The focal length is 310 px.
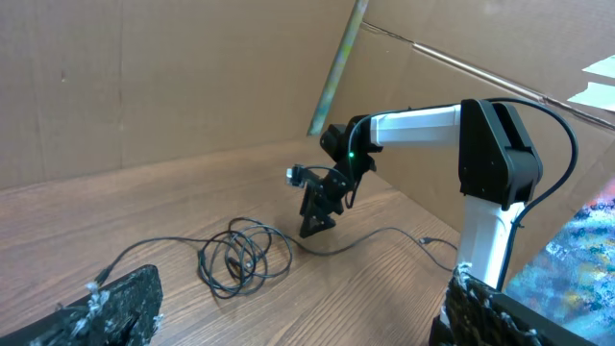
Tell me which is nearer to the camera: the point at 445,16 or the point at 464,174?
the point at 464,174

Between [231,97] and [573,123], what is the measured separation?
86.5cm

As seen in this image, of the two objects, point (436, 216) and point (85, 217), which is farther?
point (436, 216)

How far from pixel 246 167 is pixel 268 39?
1.190 feet

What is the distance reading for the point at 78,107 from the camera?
0.620m

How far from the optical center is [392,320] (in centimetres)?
62.5

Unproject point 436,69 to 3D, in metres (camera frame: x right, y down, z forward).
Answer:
(0.380, -0.309, 0.922)

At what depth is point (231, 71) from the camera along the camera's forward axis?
2.710 ft

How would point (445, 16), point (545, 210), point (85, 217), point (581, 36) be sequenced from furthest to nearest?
point (445, 16) → point (545, 210) → point (581, 36) → point (85, 217)

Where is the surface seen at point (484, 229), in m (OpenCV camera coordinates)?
(0.227, 0.071, 0.399)

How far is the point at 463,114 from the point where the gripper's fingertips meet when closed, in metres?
0.391

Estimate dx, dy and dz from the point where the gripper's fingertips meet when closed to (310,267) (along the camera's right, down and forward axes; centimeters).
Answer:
(0.6, 16.9, 58.0)

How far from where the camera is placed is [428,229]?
944mm

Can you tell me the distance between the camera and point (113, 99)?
66.0 centimetres

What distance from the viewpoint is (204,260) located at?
0.605 meters

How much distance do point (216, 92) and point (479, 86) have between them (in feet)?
2.347

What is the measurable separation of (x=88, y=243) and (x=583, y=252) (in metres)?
1.125

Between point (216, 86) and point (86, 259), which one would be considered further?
point (216, 86)

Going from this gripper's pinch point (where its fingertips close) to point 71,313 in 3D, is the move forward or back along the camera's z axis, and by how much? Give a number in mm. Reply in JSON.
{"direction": "back", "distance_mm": 30}

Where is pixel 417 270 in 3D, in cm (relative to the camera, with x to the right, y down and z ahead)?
(27.0, 24.0, 77.2)

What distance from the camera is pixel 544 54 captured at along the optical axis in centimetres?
74.8

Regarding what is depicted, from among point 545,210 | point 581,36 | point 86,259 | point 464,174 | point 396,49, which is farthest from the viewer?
point 396,49

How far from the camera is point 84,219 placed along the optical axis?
60.1 cm

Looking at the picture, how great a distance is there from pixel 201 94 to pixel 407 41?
638mm

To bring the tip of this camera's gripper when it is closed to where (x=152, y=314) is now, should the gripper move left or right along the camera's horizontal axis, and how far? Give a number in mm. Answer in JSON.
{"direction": "left", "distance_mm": 44}

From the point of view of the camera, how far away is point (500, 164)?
370mm

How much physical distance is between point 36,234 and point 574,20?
118.3cm
